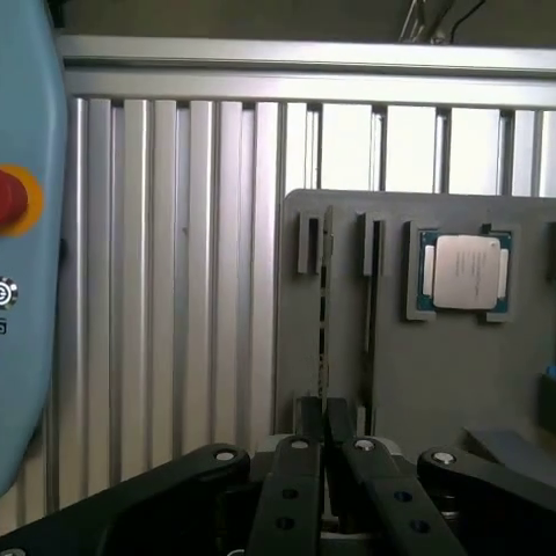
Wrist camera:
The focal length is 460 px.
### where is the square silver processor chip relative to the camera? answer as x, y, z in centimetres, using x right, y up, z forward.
10.6, 0.9, 26.1

